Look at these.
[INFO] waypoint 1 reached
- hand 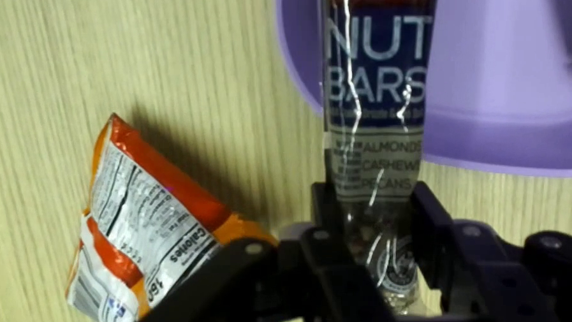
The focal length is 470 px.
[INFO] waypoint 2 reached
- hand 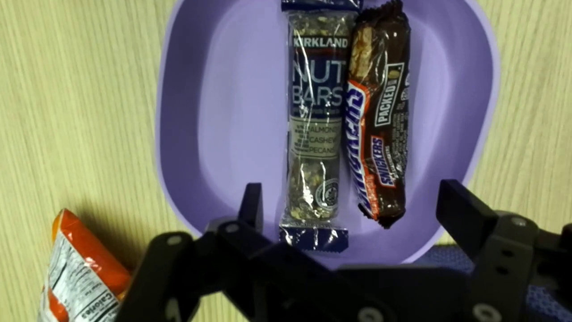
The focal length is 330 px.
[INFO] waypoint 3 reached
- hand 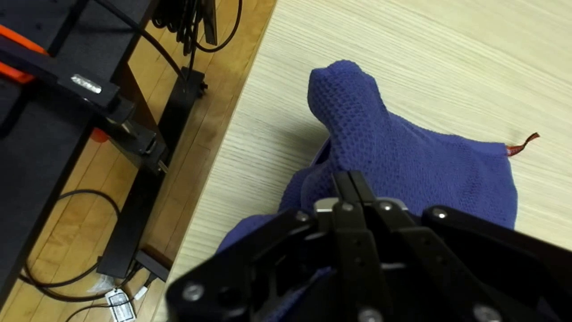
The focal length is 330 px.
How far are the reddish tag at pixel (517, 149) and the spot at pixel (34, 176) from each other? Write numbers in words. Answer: four hundred eighty-one millimetres
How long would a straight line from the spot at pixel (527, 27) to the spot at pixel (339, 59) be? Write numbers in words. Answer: three hundred one millimetres
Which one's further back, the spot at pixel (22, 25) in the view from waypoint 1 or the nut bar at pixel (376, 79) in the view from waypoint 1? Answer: the spot at pixel (22, 25) in the view from waypoint 1
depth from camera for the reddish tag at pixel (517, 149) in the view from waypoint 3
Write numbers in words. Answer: three hundred ninety millimetres
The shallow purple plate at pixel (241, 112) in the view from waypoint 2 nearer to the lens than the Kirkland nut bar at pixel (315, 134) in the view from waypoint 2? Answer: no
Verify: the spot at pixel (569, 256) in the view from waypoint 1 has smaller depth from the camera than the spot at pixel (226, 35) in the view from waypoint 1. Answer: yes
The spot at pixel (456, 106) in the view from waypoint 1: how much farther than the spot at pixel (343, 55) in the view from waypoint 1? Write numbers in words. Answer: eighty-one millimetres
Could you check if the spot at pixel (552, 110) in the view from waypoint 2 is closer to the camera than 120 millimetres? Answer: no
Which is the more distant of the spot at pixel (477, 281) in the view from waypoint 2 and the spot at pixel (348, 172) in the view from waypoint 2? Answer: the spot at pixel (348, 172) in the view from waypoint 2
